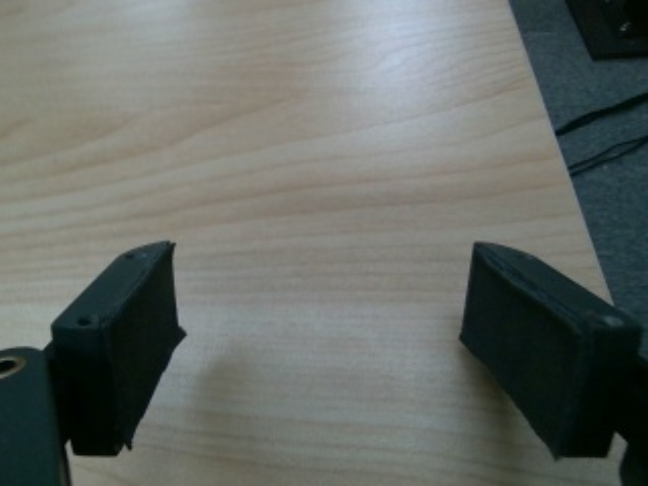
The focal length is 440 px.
Depth of the tabletop at (x=211, y=122) from the viewer, in mm?
Answer: That's 164 mm.
Depth of the surface at (x=371, y=339) from the viewer, in mm?
Answer: That's 114 mm.
Depth of the surface at (x=104, y=318) from the viewer, in mm?
Answer: That's 64 mm.
Depth of the surface at (x=13, y=314) from the viewer, in mm?
Answer: That's 125 mm.
Depth of the surface at (x=347, y=450) from the viewer, in mm?
Answer: That's 100 mm.
